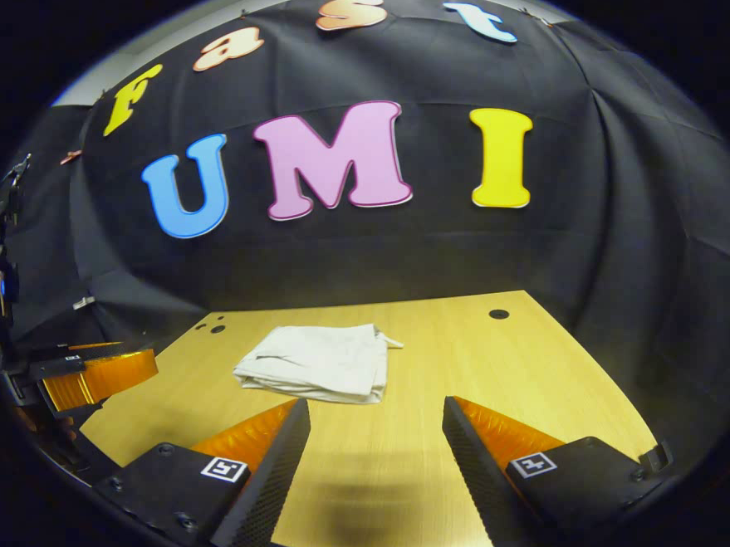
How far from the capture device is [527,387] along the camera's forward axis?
37.9cm

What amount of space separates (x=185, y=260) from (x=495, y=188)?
964mm

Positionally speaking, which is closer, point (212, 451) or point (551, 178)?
point (212, 451)

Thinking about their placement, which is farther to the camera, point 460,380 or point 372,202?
point 372,202

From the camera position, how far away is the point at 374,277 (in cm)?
76.5

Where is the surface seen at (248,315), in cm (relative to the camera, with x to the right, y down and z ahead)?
(-40.1, 15.7, 85.0)

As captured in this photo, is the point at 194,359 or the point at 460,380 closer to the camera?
the point at 460,380

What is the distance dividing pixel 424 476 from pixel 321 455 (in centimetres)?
15.8

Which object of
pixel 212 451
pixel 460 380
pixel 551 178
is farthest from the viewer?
pixel 551 178

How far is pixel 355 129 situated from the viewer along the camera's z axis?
0.557 m

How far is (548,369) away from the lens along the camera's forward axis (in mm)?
405

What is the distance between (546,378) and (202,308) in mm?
1078

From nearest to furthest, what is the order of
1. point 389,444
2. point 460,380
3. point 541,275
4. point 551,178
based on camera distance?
1. point 389,444
2. point 460,380
3. point 551,178
4. point 541,275

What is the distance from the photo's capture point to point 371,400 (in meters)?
0.420

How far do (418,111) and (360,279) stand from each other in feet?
1.780

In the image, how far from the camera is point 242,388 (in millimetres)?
483

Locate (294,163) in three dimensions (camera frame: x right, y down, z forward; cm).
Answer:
(-17.6, -31.1, 60.1)

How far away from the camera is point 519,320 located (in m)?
0.601

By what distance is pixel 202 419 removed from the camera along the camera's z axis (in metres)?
0.382

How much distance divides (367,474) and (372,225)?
0.614 meters

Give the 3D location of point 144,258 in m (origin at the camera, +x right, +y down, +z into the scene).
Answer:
(-0.795, -0.077, 0.723)

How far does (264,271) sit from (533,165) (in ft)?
2.748

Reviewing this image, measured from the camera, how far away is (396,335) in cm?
63.2
